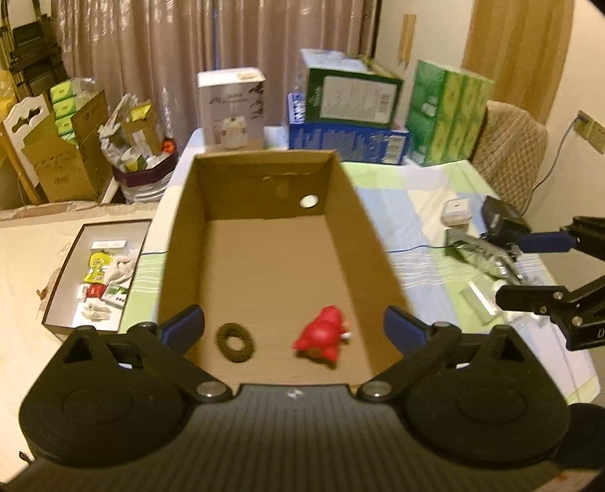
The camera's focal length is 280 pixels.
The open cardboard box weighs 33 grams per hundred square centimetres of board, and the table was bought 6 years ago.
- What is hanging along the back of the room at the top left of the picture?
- A shiny curtain
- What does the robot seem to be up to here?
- Picking up or placing items in a box
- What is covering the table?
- A pastel checked tablecloth
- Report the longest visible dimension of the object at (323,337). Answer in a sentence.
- Measured end to end, the object at (323,337) is approximately 0.07 m.
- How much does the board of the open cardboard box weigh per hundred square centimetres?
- 33 grams
